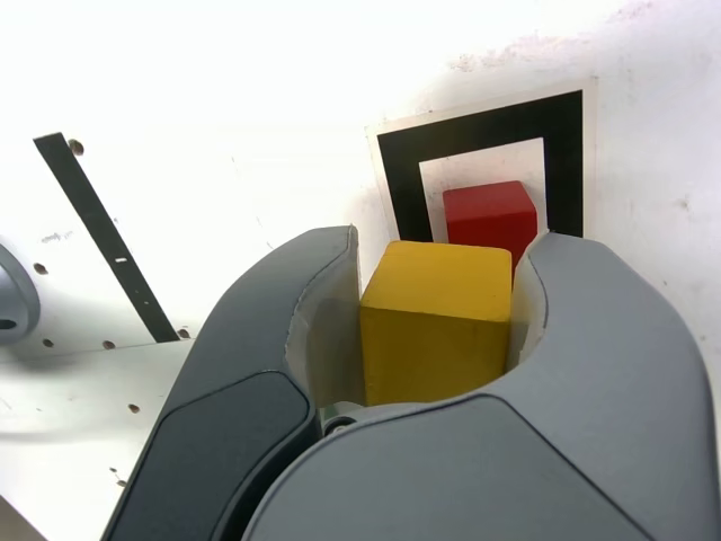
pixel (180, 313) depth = 30.0 centimeters
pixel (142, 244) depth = 27.4 centimeters
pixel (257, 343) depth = 8.1 centimeters
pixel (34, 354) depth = 33.9 centimeters
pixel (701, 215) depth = 22.4 centimeters
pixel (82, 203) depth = 26.4 centimeters
